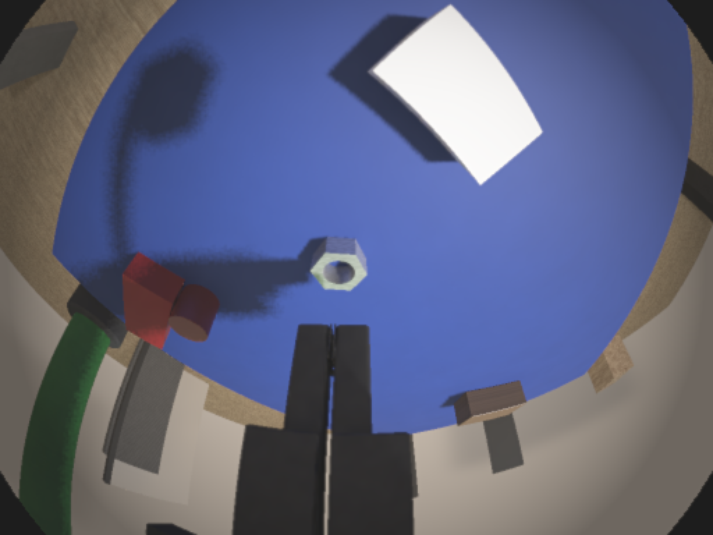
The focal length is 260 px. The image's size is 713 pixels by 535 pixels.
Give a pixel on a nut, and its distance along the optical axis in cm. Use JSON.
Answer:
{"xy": [334, 272], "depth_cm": 14.3}

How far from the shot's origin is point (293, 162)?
0.104m

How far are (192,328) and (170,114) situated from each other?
0.421 ft

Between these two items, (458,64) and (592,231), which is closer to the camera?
(458,64)

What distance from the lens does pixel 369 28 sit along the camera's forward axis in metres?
0.065

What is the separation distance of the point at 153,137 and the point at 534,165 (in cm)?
19.2

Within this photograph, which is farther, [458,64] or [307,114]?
[307,114]

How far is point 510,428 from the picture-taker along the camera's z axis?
5.264 ft

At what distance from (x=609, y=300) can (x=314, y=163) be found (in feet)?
1.107

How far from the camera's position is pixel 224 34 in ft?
0.199

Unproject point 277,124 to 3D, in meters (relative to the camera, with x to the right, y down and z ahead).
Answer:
(-0.033, -0.060, 0.092)

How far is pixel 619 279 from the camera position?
168mm

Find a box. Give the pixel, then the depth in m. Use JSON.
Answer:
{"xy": [489, 403], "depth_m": 0.303}

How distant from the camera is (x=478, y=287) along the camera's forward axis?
163 mm

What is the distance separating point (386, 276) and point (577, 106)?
0.150 m

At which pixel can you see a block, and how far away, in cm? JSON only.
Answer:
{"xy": [460, 92], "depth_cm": 6.3}

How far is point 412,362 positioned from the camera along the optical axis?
23.8 cm

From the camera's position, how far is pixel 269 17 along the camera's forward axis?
0.059 meters

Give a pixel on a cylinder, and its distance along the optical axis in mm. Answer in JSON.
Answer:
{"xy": [194, 312], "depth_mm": 141}

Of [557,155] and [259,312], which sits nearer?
[557,155]

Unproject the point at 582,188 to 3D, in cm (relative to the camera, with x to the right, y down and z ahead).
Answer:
(13.8, -4.8, 10.7)
